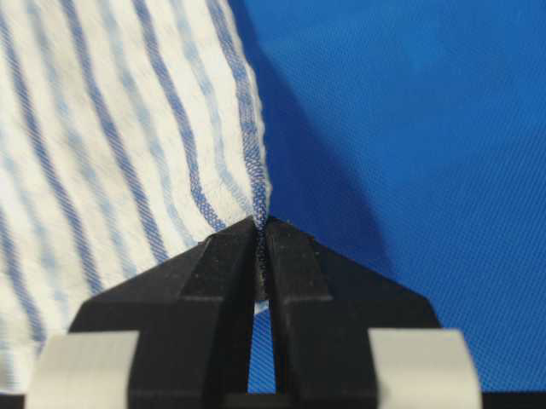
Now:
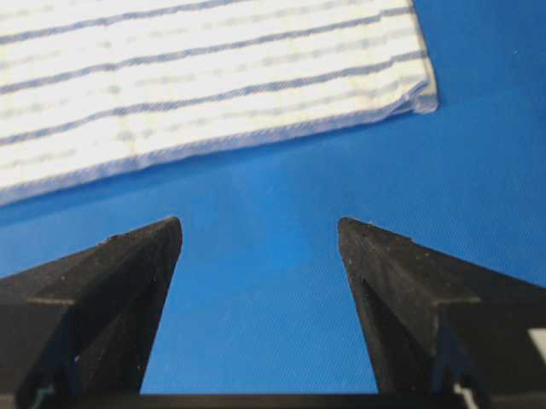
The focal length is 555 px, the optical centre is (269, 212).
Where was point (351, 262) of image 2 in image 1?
on the gripper
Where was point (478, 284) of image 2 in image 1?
on the gripper
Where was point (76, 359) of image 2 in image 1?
on the gripper
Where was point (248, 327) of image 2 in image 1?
[460, 181]
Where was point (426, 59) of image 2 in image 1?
out of view
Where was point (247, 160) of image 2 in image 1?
out of view
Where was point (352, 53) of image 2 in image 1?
out of view
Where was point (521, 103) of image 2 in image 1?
out of view
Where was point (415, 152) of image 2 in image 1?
out of view
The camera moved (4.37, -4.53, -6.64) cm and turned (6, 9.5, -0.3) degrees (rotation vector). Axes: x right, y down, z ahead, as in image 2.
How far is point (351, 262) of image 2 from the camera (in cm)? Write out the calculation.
Match in image 1: it moves with the camera, so can't triangulate
Estimated depth ≈ 14.4 cm
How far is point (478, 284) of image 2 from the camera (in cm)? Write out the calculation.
Match in image 1: it moves with the camera, so can't triangulate
Estimated depth ≈ 9.5 cm
